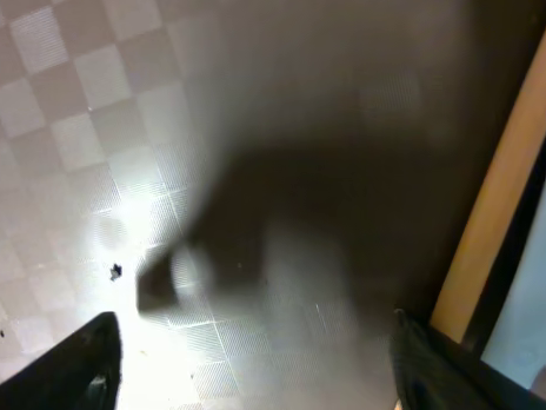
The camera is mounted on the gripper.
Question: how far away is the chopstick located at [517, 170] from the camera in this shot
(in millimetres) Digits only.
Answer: 82

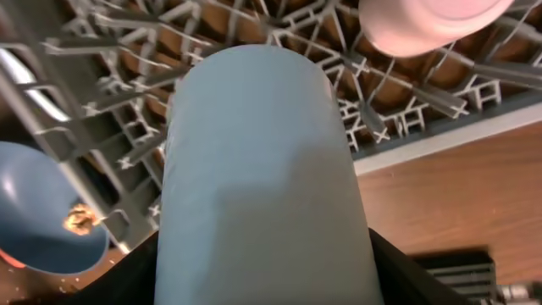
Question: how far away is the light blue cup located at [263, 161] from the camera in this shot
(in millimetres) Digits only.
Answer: 75

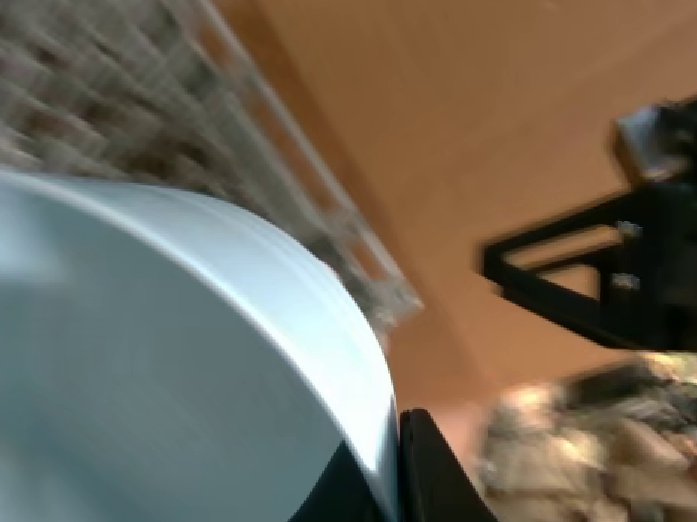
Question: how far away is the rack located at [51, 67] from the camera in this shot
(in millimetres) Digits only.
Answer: 435

